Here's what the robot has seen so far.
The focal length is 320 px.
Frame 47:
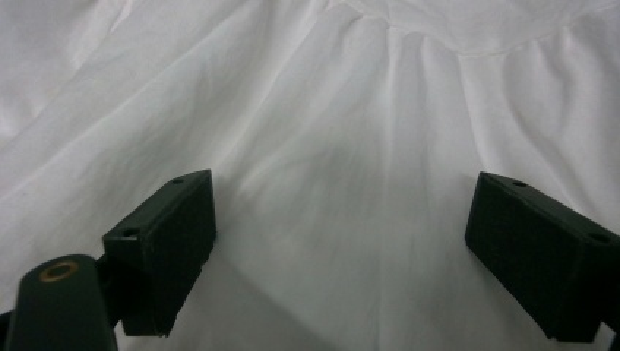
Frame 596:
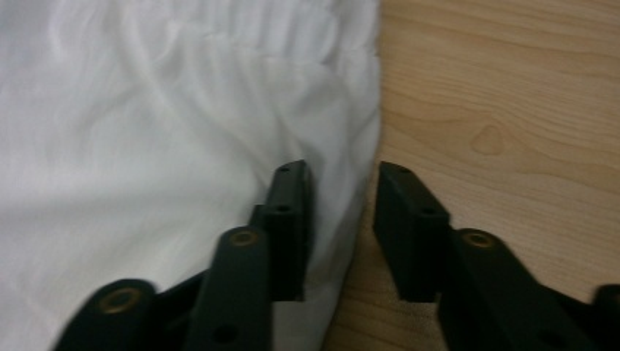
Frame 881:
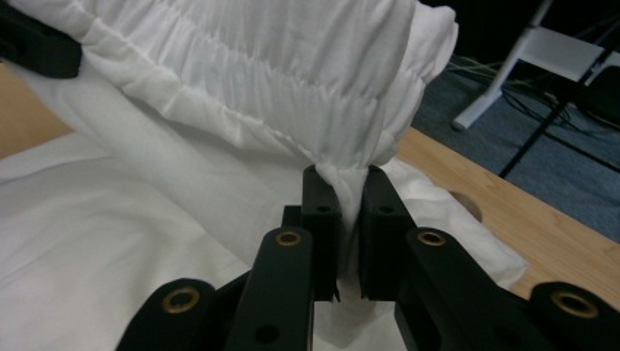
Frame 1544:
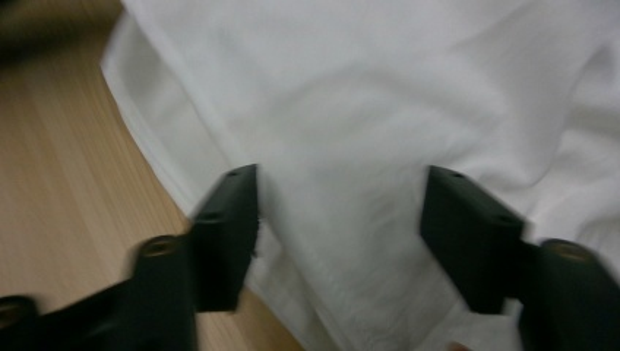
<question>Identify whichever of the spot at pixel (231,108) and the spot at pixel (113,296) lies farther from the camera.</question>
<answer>The farther one is the spot at pixel (231,108).</answer>
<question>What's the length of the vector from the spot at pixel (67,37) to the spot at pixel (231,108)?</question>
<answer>Looks like 12.9cm.</answer>
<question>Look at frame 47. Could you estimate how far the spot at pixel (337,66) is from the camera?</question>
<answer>It's roughly 16.4cm from the lens.</answer>
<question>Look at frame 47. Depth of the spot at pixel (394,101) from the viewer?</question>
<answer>15.6cm from the camera.</answer>
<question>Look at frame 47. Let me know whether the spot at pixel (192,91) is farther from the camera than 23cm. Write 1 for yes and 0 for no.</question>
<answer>0</answer>
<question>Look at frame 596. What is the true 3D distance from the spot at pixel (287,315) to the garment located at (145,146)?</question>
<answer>Just about 7.0cm.</answer>
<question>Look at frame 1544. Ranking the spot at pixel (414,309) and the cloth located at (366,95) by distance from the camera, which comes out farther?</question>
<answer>The cloth located at (366,95), by depth.</answer>
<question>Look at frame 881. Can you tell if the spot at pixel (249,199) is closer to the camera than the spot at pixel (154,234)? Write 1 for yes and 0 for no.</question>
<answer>1</answer>
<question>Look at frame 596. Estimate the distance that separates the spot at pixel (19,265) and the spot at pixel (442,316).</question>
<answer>roughly 11.5cm</answer>
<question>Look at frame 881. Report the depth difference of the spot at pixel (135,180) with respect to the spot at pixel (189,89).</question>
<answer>Estimated 18.4cm.</answer>
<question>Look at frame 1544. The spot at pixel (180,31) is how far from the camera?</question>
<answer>Depth: 18.1cm.</answer>
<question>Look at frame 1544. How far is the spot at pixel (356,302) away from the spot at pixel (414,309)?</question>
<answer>About 2.4cm, straight-line.</answer>
